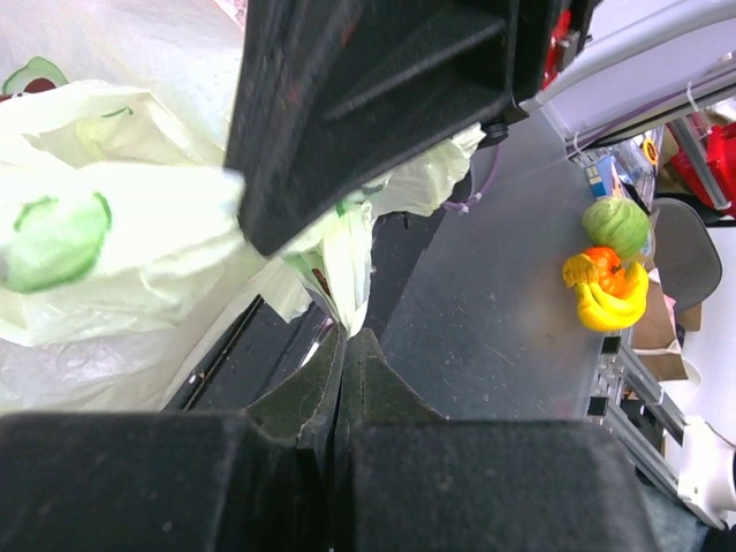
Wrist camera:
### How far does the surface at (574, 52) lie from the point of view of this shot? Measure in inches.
5

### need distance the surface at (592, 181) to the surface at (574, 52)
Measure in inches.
30

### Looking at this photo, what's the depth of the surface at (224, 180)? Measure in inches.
4

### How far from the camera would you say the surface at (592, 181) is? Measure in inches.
31

